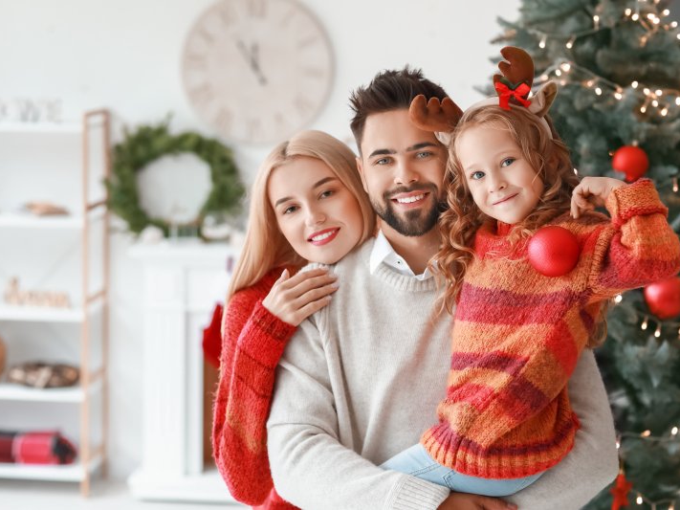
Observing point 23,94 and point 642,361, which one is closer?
point 642,361

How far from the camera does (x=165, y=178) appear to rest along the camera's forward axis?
14.7ft

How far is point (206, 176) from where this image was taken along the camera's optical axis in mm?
4473

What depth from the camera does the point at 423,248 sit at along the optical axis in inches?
68.6

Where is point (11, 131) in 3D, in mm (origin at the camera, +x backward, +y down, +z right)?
(-4519, -567, -1509)

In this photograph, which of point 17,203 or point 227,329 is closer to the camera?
point 227,329

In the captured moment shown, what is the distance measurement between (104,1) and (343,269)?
3.12 meters

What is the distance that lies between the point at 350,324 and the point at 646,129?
124cm

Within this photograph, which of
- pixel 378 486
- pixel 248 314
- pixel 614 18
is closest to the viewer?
pixel 378 486

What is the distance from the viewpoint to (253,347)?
1697 mm

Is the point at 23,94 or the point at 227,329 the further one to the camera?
the point at 23,94

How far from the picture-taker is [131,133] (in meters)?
4.46

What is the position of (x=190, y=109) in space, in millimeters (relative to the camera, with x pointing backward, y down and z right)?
(-4454, -660, -677)

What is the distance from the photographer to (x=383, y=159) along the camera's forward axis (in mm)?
1689

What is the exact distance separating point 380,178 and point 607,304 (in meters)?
0.44

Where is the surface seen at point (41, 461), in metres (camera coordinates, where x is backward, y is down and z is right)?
(-4.46, 0.94, -1.35)

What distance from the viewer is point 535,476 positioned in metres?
1.57

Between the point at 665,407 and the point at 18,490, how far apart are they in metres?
3.06

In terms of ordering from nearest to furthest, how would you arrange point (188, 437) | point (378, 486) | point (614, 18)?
point (378, 486), point (614, 18), point (188, 437)

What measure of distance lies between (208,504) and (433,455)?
119 inches

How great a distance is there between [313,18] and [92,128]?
1132mm

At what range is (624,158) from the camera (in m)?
2.53

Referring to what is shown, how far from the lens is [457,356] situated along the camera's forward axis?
158cm
